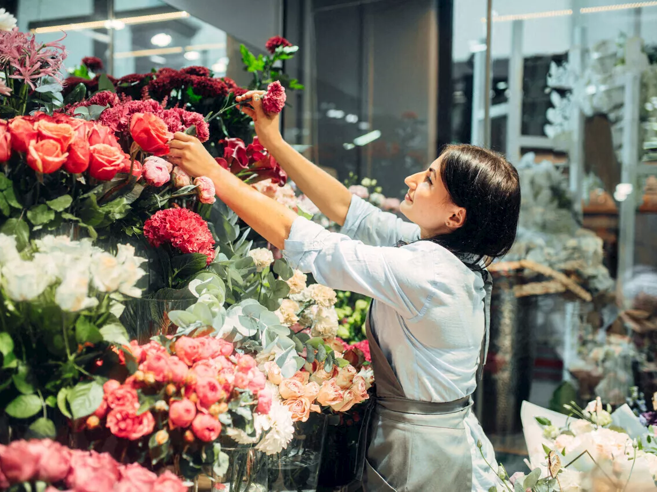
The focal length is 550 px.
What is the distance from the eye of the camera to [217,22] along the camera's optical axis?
2.21m

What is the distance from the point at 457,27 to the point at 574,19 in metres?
0.52

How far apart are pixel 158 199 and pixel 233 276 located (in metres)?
0.24

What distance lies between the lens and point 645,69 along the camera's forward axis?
2.46m

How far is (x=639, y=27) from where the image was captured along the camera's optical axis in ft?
8.06

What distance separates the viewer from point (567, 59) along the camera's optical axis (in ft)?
8.34

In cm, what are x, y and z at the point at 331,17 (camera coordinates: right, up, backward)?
(2, 110, -265)

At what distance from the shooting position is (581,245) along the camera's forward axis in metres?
2.54

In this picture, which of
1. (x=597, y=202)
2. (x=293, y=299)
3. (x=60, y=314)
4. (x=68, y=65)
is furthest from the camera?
(x=597, y=202)

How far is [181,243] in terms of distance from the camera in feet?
3.64

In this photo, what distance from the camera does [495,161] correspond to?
1.29 m

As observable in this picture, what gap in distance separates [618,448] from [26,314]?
4.54 ft

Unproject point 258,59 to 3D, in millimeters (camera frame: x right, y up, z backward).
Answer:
(-216, 573, -1691)

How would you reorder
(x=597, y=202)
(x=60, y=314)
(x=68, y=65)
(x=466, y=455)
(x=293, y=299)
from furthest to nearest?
(x=597, y=202) > (x=68, y=65) > (x=293, y=299) > (x=466, y=455) > (x=60, y=314)

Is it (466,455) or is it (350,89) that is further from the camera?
(350,89)

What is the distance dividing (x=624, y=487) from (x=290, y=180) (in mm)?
1517

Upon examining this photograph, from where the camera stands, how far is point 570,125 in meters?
2.55

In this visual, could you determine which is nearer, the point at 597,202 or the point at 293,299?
the point at 293,299

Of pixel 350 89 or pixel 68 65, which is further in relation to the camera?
pixel 350 89

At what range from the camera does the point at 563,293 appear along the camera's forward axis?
2576 mm

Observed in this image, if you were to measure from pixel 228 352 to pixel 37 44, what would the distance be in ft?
2.48

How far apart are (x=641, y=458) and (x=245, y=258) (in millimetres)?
1098

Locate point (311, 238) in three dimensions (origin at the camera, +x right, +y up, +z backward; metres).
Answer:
(-0.04, 0.02, -1.21)
